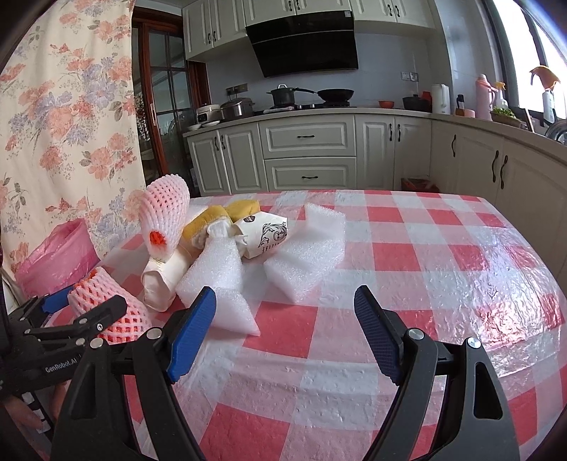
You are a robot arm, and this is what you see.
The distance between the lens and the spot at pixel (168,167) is 1.869m.
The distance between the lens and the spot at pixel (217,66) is 1.818m.
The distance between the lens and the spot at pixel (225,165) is 1.838m.
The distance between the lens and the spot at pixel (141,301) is 0.227m.
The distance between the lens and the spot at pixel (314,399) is 0.123m.
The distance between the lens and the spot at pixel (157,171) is 1.775m.
